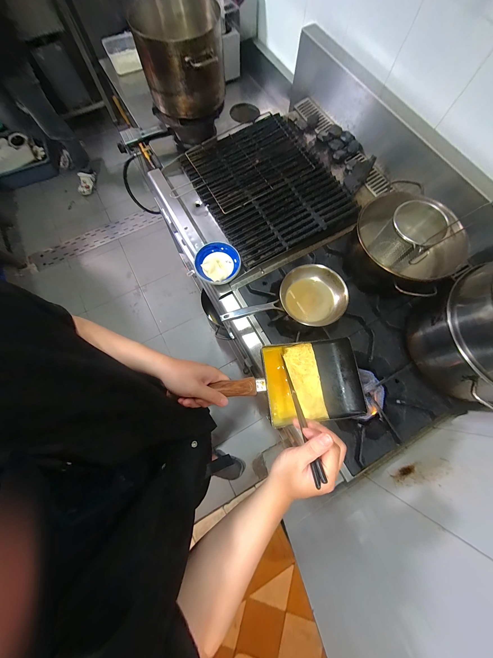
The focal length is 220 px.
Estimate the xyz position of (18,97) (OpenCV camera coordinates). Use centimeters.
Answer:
(-142.0, -144.0, 138.6)

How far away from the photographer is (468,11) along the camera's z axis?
0.582m

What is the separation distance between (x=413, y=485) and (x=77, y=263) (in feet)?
7.873

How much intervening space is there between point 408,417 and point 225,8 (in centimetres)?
216.9

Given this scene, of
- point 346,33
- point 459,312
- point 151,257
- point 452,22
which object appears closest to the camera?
point 459,312

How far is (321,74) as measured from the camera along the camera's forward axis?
1118 mm

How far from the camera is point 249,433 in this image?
4.687ft

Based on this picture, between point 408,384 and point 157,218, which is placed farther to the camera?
point 157,218

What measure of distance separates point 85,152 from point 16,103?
556mm

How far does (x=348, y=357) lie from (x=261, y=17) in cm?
195.8

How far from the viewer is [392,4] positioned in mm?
790

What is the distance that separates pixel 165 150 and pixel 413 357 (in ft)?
4.926

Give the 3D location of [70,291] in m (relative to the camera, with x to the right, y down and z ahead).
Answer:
(-1.367, -0.289, 1.727)

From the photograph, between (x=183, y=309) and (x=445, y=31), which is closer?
(x=445, y=31)

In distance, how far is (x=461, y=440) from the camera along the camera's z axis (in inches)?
21.12

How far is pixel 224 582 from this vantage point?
12.09 inches

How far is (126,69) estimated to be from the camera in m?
1.366

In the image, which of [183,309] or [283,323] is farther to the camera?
[183,309]

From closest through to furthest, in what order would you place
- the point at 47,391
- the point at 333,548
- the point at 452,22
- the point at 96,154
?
the point at 333,548 < the point at 452,22 < the point at 47,391 < the point at 96,154

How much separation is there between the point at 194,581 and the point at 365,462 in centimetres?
47.4

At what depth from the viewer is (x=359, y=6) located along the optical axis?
826 mm

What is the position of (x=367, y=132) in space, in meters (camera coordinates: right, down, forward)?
(0.480, -0.774, 0.881)

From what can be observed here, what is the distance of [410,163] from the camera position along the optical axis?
0.856m
